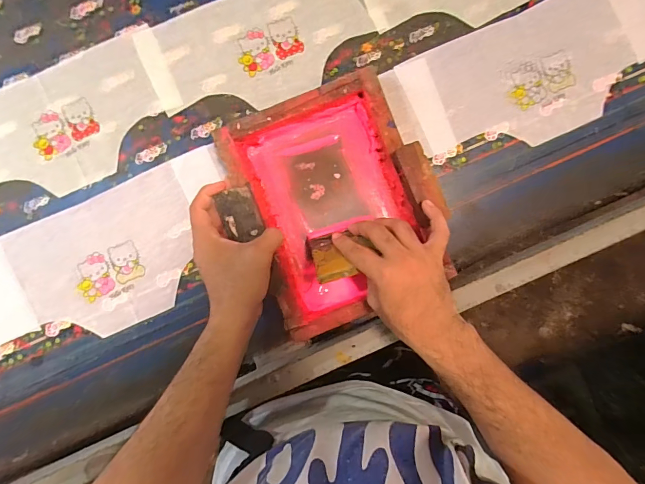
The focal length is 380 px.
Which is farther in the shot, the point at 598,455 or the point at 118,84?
the point at 118,84

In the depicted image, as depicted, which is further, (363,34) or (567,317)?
(567,317)

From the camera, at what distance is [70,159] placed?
1.618 feet

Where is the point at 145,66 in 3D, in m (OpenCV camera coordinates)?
(-0.225, -0.225, 0.495)

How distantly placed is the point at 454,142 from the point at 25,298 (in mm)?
578

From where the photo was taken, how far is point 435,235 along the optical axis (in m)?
0.399

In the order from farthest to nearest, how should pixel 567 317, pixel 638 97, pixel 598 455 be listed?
pixel 567 317
pixel 638 97
pixel 598 455

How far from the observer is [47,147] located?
495 mm

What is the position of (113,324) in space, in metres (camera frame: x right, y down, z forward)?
(-0.262, 0.103, 0.488)

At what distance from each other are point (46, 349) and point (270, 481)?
354 millimetres

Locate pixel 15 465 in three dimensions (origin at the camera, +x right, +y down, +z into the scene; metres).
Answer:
(-0.391, 0.285, 0.500)

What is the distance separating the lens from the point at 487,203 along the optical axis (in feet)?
1.585

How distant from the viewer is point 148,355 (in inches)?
19.41

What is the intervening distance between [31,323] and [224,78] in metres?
0.394

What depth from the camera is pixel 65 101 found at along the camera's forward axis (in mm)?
498

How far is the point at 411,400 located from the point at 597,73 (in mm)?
501

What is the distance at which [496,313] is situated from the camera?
52.72 inches

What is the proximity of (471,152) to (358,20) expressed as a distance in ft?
0.738

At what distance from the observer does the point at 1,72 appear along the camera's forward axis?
50.5 cm

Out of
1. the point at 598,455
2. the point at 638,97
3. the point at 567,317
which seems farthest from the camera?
the point at 567,317

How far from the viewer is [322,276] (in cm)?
40.7

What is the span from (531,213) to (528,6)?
27.1 cm
